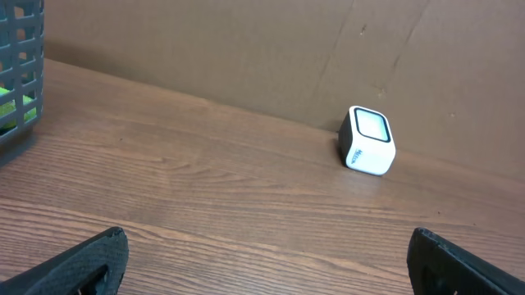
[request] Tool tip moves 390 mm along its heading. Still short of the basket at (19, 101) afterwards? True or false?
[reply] False
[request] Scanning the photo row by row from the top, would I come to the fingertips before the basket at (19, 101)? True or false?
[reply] False
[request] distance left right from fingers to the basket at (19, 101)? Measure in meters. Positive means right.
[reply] -0.260
